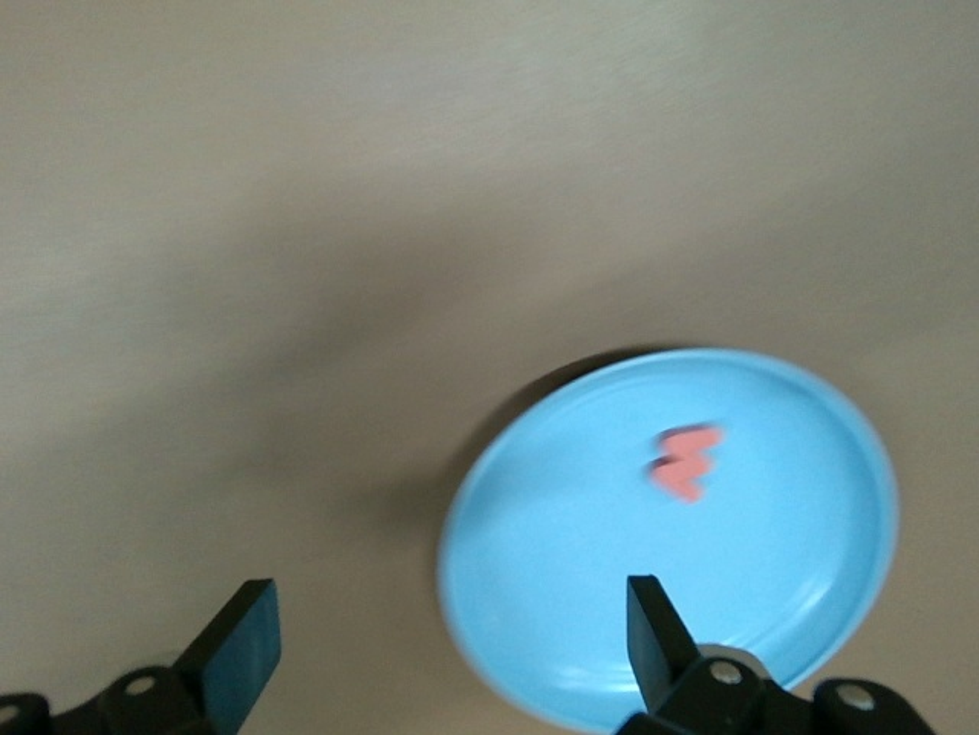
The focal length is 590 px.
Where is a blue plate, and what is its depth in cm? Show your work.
Pixel: (722, 473)
Endpoints: (439, 590), (892, 477)
Apparent size = √((892 − 439)² + (590 − 477)²) = 467 px
Real size ≈ 20.1 cm
Depth = focal length × real size / apparent size = 590 × 20.1 / 467 = 25.4 cm
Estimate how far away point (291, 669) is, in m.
0.294
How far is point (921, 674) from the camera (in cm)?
31.7
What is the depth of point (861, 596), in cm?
27.0
